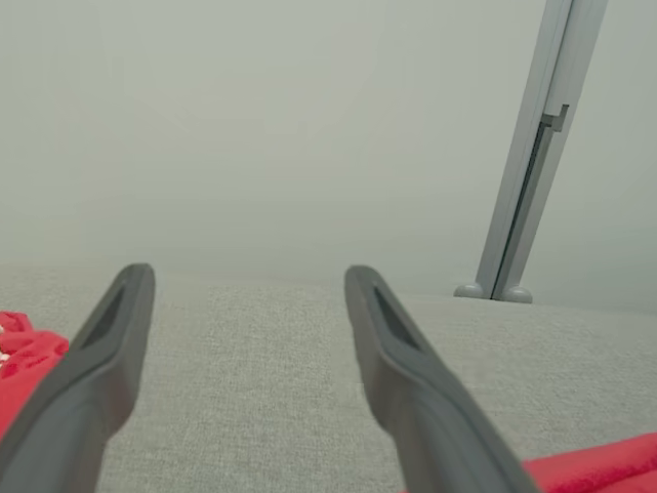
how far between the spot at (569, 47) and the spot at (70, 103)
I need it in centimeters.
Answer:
approx. 64 cm
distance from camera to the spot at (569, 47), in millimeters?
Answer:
approx. 640 mm
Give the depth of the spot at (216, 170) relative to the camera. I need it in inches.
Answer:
approx. 27 in
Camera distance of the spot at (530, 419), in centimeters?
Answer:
approx. 31 cm
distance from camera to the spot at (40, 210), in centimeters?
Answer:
approx. 70 cm
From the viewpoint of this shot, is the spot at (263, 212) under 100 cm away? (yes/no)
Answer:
yes
